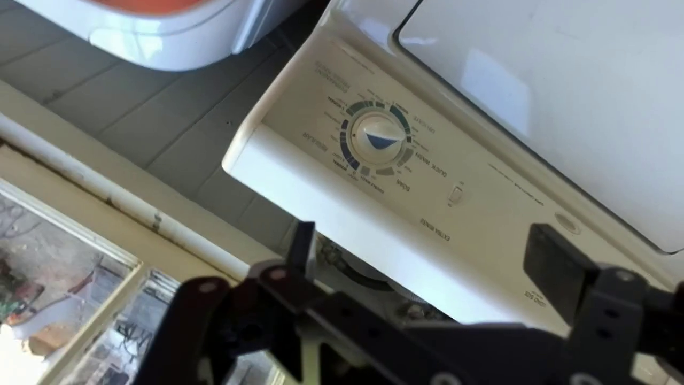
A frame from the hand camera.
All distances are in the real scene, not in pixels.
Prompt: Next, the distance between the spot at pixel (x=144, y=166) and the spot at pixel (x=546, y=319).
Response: 0.606 meters or so.

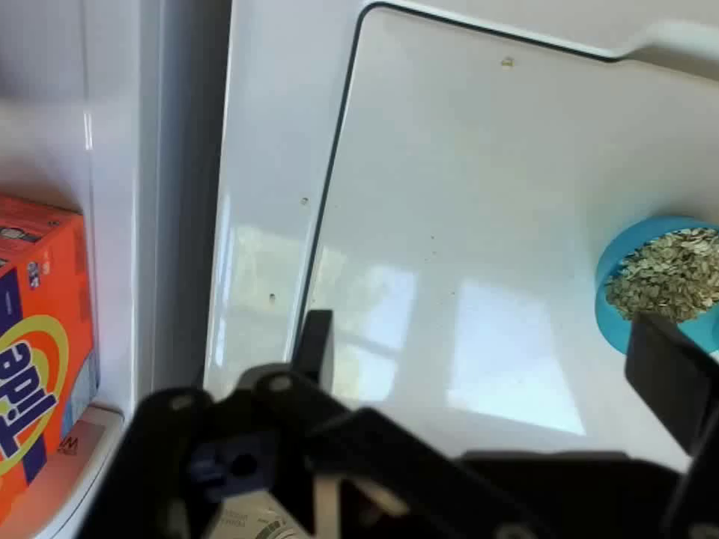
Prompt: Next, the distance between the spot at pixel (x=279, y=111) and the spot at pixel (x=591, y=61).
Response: 0.223 meters or so.

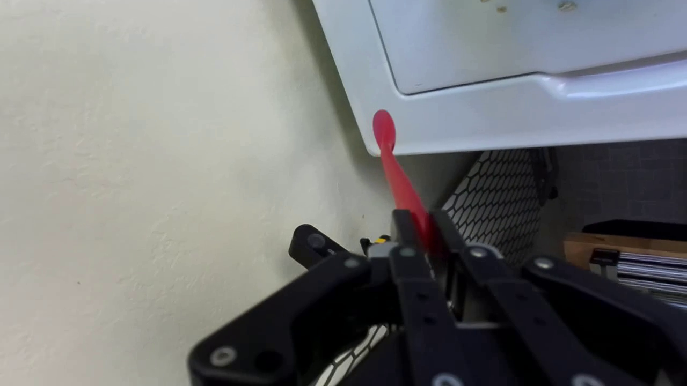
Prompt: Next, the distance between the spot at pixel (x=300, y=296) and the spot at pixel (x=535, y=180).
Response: 1.230 meters or so.

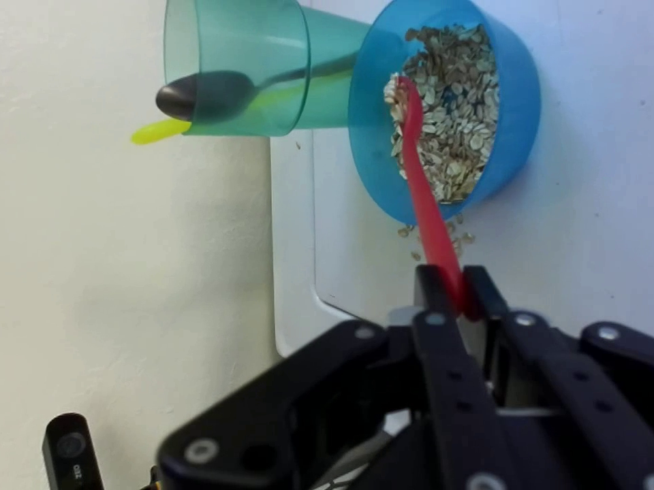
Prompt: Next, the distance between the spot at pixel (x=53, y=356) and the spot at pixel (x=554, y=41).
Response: 0.518 meters or so.

